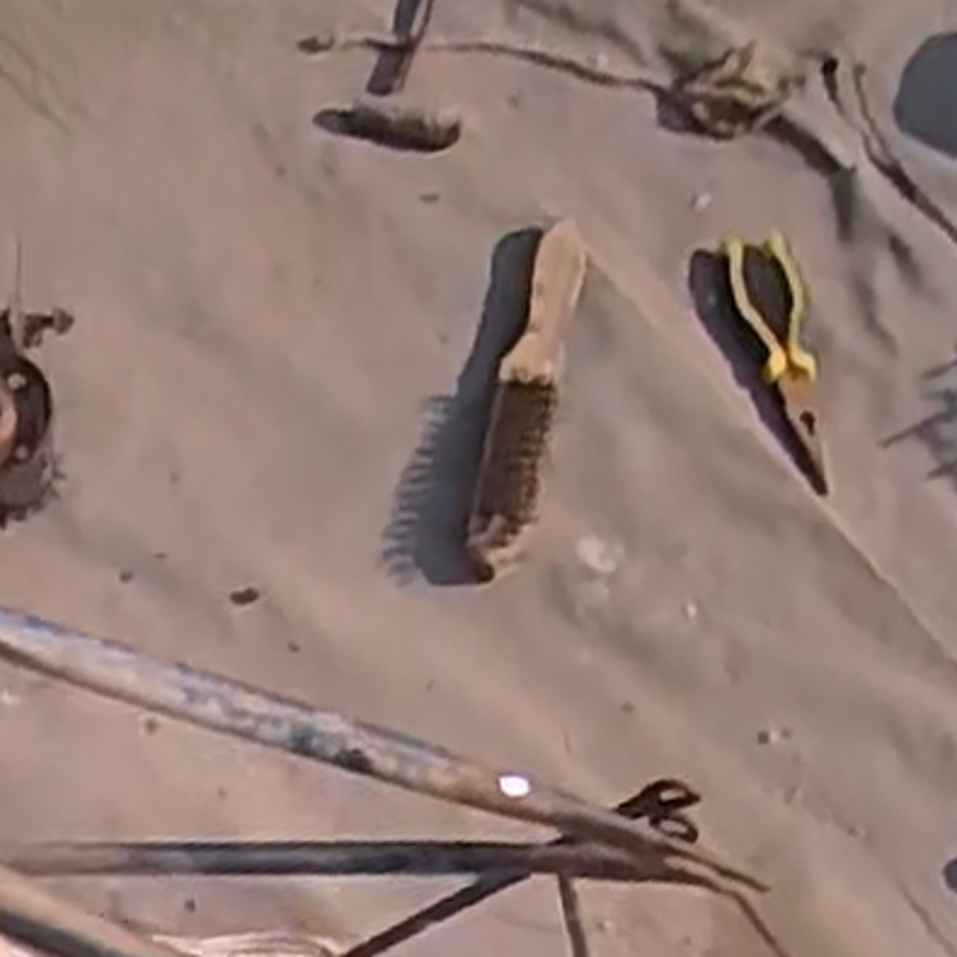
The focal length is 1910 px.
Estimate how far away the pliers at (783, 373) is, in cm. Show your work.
Edges: (741, 238), (826, 494)
Actual size across the line of sight ≈ 16.7 cm
Size in pixels = sqrt((826 - 741)^2 + (494 - 238)^2) = 270 px
Depth = focal length * actual size / size in pixels = 1910 * 16.7 / 270 = 118.1 cm
